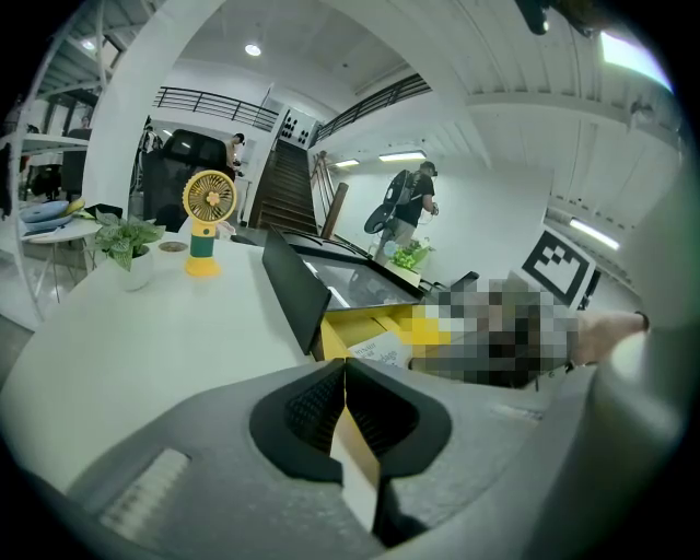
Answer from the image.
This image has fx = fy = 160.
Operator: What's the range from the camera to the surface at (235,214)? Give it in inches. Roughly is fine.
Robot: Close to 98 in.
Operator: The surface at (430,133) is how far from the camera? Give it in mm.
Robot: 2060 mm, roughly.
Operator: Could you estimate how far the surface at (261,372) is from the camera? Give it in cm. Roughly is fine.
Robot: I'd say 13 cm.
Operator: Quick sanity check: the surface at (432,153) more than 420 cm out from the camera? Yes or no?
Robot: no
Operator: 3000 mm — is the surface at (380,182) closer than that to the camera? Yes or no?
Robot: no
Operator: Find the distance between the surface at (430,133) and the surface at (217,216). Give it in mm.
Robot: Best guess: 3366 mm.
